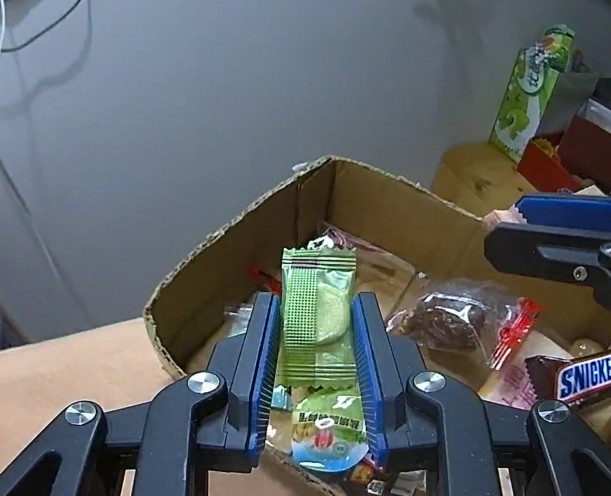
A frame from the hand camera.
Question: Could you estimate how far the spot at x=548, y=219 is from the camera? Measure in m. No need to be exact. Tell me briefly.
Answer: The camera is 0.15 m from the spot at x=548, y=219.

Question: What's the 3D distance the spot at x=81, y=244 to the spot at x=568, y=10? Measure in m. No need to be exact. Tell me briefly.
Answer: They're about 1.11 m apart.

Question: Please report the distance between the lens and the spot at x=91, y=256. Measure in m. No need to be exact. Tell me briefly.
Answer: Maybe 0.67 m.

